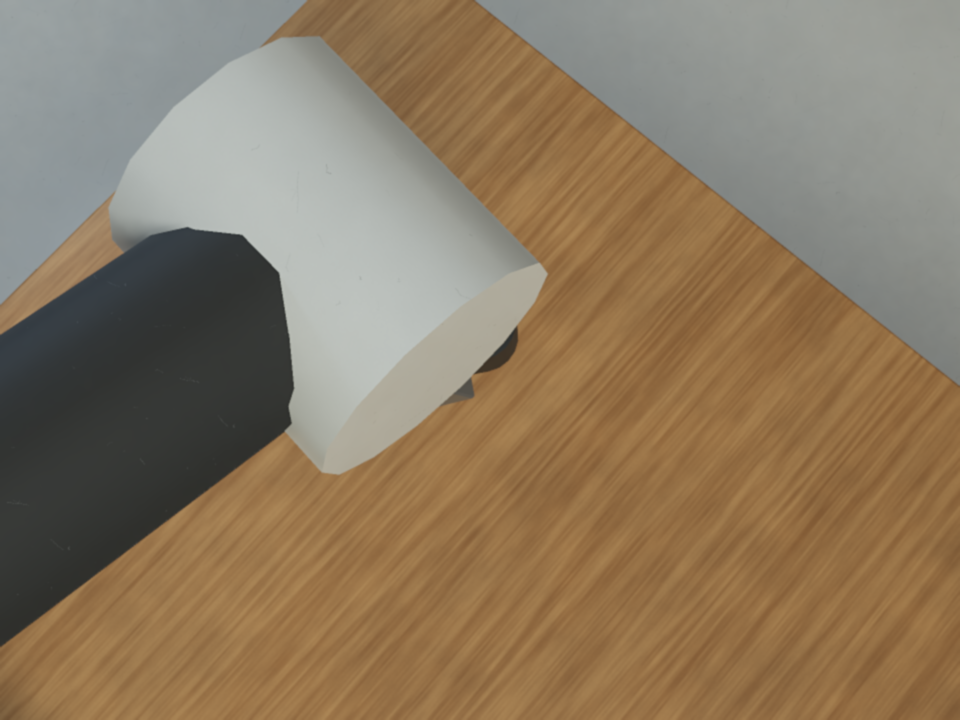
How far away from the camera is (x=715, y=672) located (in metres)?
0.98

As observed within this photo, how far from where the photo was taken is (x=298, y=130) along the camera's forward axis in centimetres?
49.2

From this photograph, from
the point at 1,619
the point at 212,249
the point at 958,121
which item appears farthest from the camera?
the point at 958,121

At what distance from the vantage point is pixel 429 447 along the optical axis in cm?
101.8

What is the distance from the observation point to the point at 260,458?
1.01 meters

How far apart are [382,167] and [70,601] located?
589mm

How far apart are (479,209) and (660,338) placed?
0.55m

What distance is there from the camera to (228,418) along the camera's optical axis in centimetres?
47.9

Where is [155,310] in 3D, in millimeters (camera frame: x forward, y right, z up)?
(471, -101, 15)

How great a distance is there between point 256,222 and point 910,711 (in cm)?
65.8

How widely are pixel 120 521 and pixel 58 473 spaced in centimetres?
2.7

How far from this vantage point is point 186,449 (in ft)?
1.55

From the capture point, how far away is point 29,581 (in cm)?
45.1

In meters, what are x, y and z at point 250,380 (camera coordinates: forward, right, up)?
(0.480, -0.072, -0.006)

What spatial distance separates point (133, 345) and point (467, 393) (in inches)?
13.40

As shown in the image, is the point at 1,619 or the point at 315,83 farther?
the point at 315,83

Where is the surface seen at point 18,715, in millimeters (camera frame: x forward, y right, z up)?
(969, -294, -227)

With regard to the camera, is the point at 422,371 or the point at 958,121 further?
the point at 958,121

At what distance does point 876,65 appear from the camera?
5.791 ft

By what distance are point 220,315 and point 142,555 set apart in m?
0.56

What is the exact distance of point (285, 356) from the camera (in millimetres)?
486

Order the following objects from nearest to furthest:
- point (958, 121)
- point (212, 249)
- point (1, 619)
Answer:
point (1, 619)
point (212, 249)
point (958, 121)
